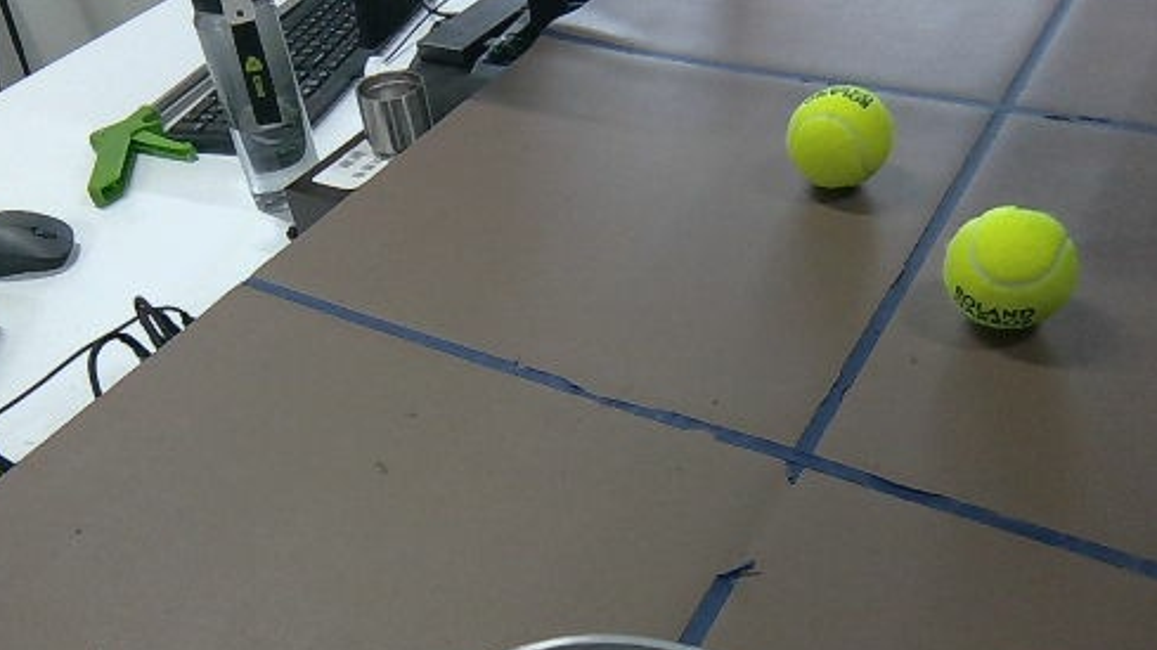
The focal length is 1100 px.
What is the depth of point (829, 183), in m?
0.734
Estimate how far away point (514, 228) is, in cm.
75.8
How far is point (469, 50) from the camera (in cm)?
115.6
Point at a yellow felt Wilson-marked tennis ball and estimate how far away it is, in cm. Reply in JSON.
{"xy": [1009, 261], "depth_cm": 58.7}
